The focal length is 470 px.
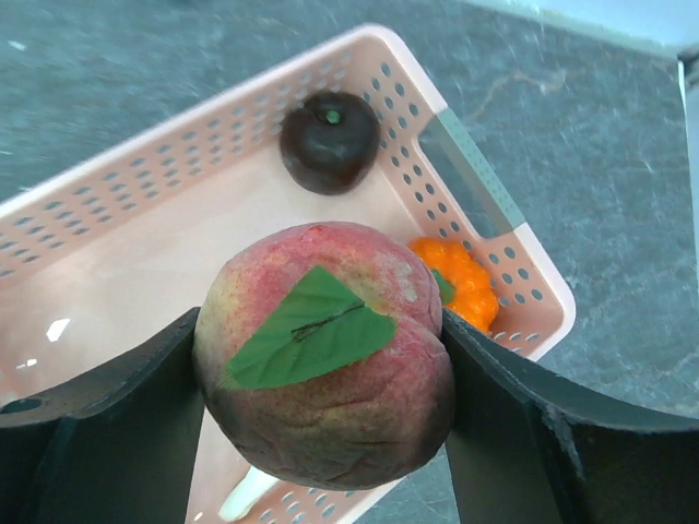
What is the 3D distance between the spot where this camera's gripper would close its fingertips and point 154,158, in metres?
0.151

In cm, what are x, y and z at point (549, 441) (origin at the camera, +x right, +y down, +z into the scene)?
(3.0, 2.7, 7.1)

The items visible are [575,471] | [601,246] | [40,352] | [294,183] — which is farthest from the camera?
[601,246]

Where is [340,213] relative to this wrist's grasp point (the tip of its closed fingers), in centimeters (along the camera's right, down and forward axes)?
(0.2, -5.1, 18.3)

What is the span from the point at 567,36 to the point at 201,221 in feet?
1.169

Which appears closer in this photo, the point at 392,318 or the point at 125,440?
the point at 125,440

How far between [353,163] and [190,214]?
4.41 inches

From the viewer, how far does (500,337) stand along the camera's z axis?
0.303m

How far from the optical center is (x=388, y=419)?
9.8 centimetres

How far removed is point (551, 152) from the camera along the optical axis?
395 mm

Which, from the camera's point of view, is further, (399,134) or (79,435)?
(399,134)

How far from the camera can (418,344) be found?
0.346 feet

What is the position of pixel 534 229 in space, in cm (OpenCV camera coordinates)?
(14.5, -2.5, 37.7)

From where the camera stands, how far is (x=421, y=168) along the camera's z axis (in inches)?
12.26

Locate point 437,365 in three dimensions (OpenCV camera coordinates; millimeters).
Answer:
(20, 23, 107)

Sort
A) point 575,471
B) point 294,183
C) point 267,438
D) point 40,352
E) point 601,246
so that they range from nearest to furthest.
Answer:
point 575,471
point 267,438
point 40,352
point 294,183
point 601,246

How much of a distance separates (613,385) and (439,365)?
329 millimetres

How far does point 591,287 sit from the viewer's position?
0.382 meters

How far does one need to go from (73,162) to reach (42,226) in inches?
3.10

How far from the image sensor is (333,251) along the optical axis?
0.113 m

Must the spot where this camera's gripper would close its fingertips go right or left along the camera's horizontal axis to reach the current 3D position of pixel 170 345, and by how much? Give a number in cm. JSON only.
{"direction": "left", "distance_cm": 3.3}

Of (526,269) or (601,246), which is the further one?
(601,246)

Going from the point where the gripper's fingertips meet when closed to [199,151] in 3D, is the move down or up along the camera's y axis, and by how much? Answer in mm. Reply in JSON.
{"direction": "up", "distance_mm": 81}

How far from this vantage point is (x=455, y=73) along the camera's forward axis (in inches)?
15.10

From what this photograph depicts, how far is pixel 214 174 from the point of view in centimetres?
31.1

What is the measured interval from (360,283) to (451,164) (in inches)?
8.03

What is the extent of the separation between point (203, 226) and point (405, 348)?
23.3 centimetres
